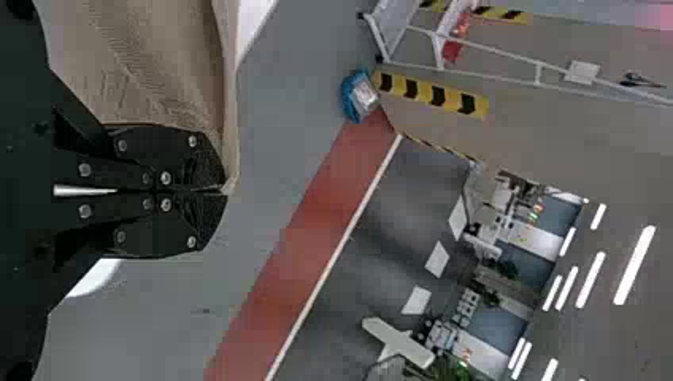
What is the depth value of the spot at (442, 229)? In m, please. Number only.
6.21
Depth ordering question: the spot at (289, 97) in front of the spot at (589, 296) relative to the camera?
Yep
which one closer to camera, the spot at (137, 311) or the spot at (405, 304)?
spot at (137, 311)
Figure out whether the spot at (192, 359) or the spot at (324, 337) is nearer the camera.
spot at (192, 359)
